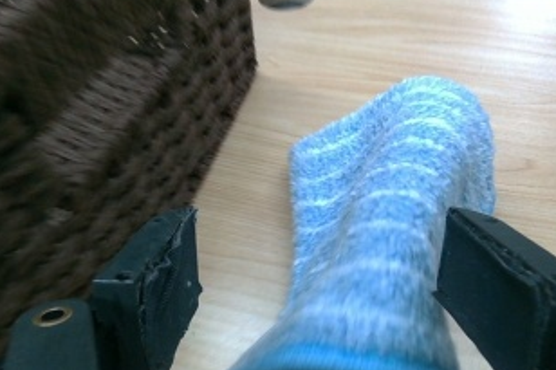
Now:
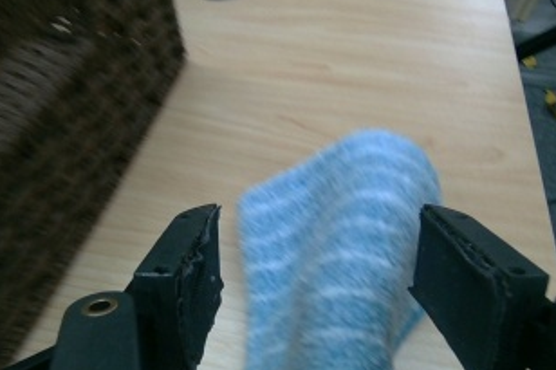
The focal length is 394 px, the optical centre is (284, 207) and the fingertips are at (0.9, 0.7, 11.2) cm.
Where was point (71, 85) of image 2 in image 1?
[156, 98]
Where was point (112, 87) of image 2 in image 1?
[192, 100]
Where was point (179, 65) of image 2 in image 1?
[251, 78]
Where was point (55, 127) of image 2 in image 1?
[139, 142]
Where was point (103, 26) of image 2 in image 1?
[189, 35]
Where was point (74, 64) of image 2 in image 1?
[161, 75]
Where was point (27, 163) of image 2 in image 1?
[111, 181]
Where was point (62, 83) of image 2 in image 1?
[149, 96]
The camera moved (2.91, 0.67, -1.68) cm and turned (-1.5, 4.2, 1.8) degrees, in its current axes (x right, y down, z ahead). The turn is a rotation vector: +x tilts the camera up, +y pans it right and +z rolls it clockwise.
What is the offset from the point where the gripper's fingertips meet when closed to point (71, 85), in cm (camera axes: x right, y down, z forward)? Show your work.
Match in image 1: (156, 98)
Lens distortion: small
Without the rotation = (156, 98) rotated by (1.5, -4.2, -1.8) degrees = (118, 88)
Shift in x = 118 - 71 = 47 px
Pixels from centre = 118 - 284 = -166 px
Depth = (focal length * move right - pixels from centre * move ahead) / shift = (394 * 2.91 - (-166) * (-1.68)) / 47 = (1146.54 - 278.88) / 47 = 867.66 / 47 = 18.5 cm
Right of the camera = (x - centre x) * depth / focal length = (71 - 284) * 18.5 / 394 = -10.0 cm
Down from the camera = (y - centre y) * depth / focal length = (85 - 207) * 18.5 / 394 = -5.7 cm
From the fingertips = (right, down, depth) - fingertips = (-10.0, -5.7, 18.5) - (0.9, 0.7, 11.2) = (-10.9, -6.4, 7.3) cm
Is that point where the fingertips would close? no
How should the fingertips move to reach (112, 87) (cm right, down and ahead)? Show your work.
Match in image 1: (192, 100)
Lens distortion: small
Without the rotation = (192, 100) rotated by (1.5, -4.2, -1.8) degrees = (157, 90)
Shift in x = 157 - 112 = 45 px
Pixels from centre = 157 - 284 = -127 px
Depth = (focal length * move right - pixels from centre * move ahead) / shift = (394 * 2.91 - (-127) * (-1.68)) / 45 = (1146.54 - 213.36) / 45 = 933.18 / 45 = 20.7 cm
Right of the camera = (x - centre x) * depth / focal length = (112 - 284) * 20.7 / 394 = -9.0 cm
Down from the camera = (y - centre y) * depth / focal length = (87 - 207) * 20.7 / 394 = -6.3 cm
From the fingertips = (right, down, depth) - fingertips = (-9.0, -6.3, 20.7) - (0.9, 0.7, 11.2) = (-9.9, -7.0, 9.5) cm
Is that point where the fingertips would close? no
